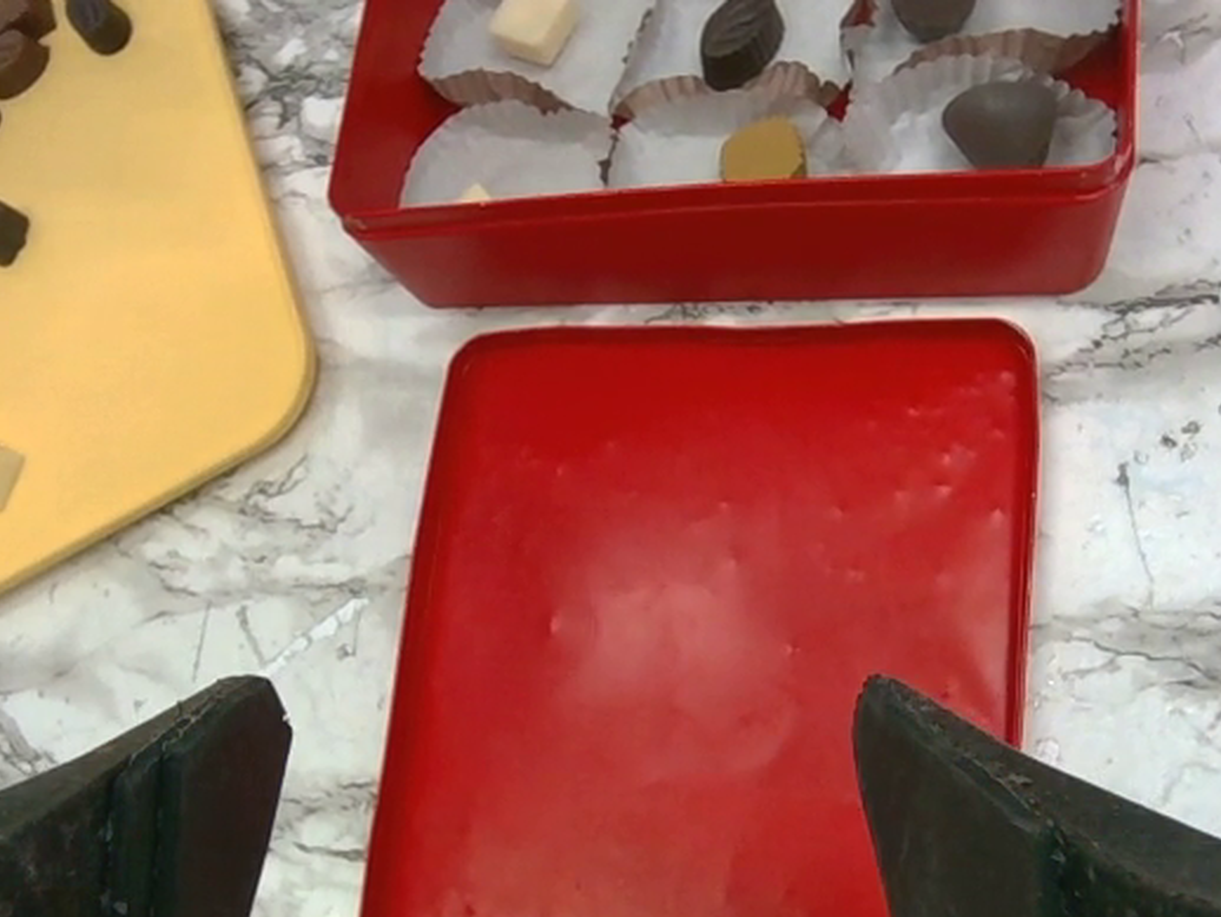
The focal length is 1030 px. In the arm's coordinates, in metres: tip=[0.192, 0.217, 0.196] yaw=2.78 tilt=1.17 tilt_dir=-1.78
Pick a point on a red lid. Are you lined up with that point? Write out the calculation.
Red lid: pixel (727, 661)
Going straight down, the gripper lands at: (787, 783)
Offset right in the picture ≈ -0.017 m
Offset up in the picture ≈ 0.040 m
Picture right, in the arm's axes = (cos(yaw), sin(yaw)) = (cos(2.78), sin(2.78)) = (-0.935, 0.354)
Picture up, in the arm's axes = (-sin(yaw), cos(yaw)) = (-0.354, -0.935)
Move = offset right * picture right + offset up * picture up = -0.017 * (-0.935, 0.354) + 0.040 * (-0.354, -0.935) = (0.002, -0.043) m
Goal = tip + move = (0.192, 0.217) + (0.002, -0.043) = (0.194, 0.174) m
Distance to move = sqrt(0.002^2 + (-0.043)^2) = 0.043 m
Lined up (within 0.02 m)? 0.043 >= 0.02, so no
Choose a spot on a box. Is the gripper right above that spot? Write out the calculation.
Box: pixel (750, 236)
Going straight down, the gripper lands at: (787, 783)
Offset right in the picture ≈ 0.007 m, ignoring height (the point only appears left of the landing spot because of the viewpoint)
Offset up in the picture ≈ 0.161 m
Picture right, in the arm's axes = (cos(yaw), sin(yaw)) = (cos(2.78), sin(2.78)) = (-0.935, 0.354)
Picture up, in the arm's axes = (-sin(yaw), cos(yaw)) = (-0.354, -0.935)
Move = offset right * picture right + offset up * picture up = 0.007 * (-0.935, 0.354) + 0.161 * (-0.354, -0.935) = (-0.064, -0.148) m
Goal = tip + move = (0.192, 0.217) + (-0.064, -0.148) = (0.128, 0.069) m
Distance to move = sqrt((-0.064)^2 + (-0.148)^2) = 0.161 m
Lined up (within 0.02 m)? 0.161 >= 0.02, so no
